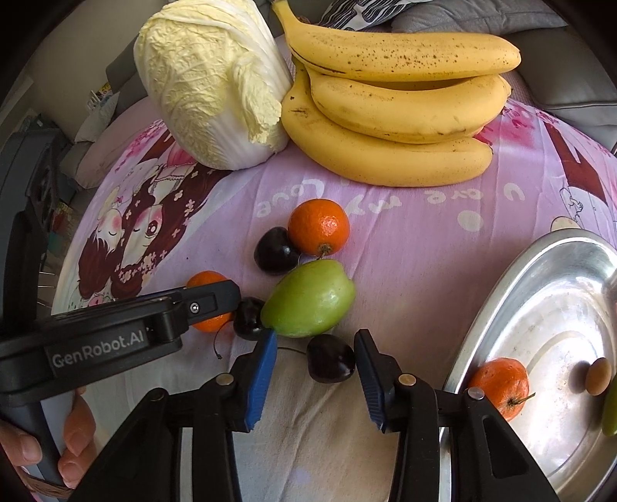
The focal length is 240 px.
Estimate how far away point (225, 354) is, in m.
0.147
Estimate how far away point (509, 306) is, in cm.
9.4
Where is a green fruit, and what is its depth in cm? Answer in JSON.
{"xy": [310, 303], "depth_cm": 11.7}
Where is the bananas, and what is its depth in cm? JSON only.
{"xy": [393, 112], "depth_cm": 11.4}
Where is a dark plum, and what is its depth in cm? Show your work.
Position in the image: (276, 251)
Opposite edges: (256, 264), (292, 242)
Size in the image = √((292 − 256)² + (264 − 242)²) = 42 px
Real size ≈ 2.7 cm
Distance from the camera = focal length × real size / size in the image = 240 × 2.7 / 42 = 15.4 cm
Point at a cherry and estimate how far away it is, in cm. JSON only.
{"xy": [331, 358], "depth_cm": 11.3}
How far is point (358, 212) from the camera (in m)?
0.159
